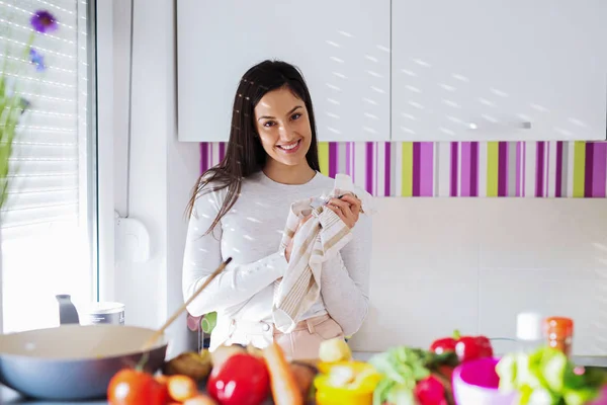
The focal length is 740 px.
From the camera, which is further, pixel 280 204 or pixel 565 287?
pixel 565 287

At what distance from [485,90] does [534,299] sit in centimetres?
85

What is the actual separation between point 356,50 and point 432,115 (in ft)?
1.11

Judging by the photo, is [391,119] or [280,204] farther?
[391,119]

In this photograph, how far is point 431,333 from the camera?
2861 millimetres

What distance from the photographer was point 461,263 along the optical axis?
2848 mm

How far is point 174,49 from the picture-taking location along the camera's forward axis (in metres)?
2.57

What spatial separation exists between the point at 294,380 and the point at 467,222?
1.95 metres

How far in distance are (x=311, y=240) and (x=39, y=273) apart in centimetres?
82

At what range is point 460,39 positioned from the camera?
2.47 meters

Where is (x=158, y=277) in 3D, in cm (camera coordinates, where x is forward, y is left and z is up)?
(252, 49, -25)

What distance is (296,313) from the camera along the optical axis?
1.74m

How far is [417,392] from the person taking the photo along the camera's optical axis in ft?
3.10

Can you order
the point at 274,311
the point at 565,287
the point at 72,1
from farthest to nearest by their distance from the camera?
the point at 565,287
the point at 72,1
the point at 274,311

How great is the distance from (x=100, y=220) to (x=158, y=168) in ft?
0.83

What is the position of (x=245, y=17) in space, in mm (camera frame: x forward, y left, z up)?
(2521, 197, 625)

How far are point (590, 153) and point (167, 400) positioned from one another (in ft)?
7.50

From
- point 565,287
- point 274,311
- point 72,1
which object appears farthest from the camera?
point 565,287

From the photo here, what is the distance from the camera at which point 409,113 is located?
251 cm

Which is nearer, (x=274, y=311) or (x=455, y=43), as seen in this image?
(x=274, y=311)

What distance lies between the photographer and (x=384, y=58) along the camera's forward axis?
2498 millimetres

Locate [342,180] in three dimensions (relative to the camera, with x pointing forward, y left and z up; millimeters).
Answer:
(1789, -94, 52)

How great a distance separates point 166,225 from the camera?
249cm
